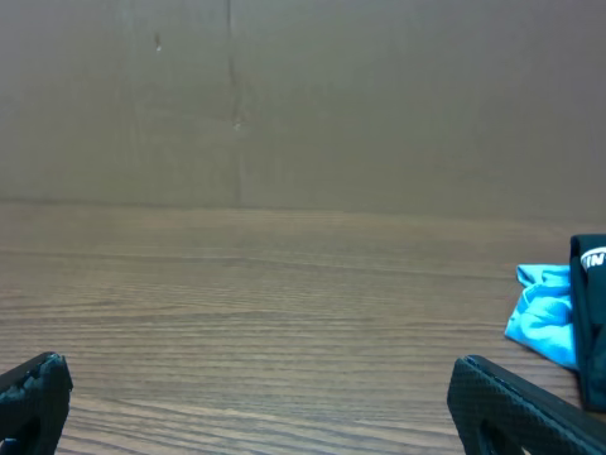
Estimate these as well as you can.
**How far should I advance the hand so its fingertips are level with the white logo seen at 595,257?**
239 mm

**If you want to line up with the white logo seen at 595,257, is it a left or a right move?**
Right

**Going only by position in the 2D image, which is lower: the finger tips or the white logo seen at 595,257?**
The finger tips

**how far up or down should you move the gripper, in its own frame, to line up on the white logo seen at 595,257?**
Down by 99 mm

